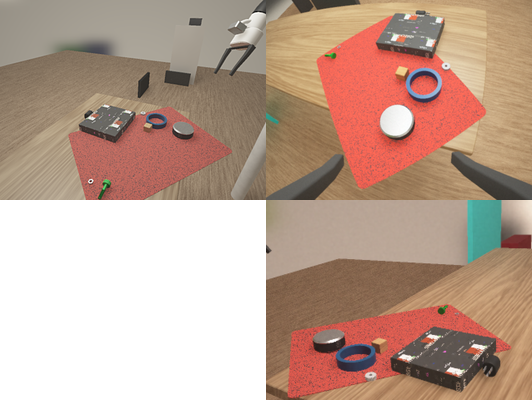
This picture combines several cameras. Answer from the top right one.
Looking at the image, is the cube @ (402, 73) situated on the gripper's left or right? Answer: Right.
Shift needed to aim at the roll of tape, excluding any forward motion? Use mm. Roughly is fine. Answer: Right 90mm; up 123mm.
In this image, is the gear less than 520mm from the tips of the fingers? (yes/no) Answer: Yes.
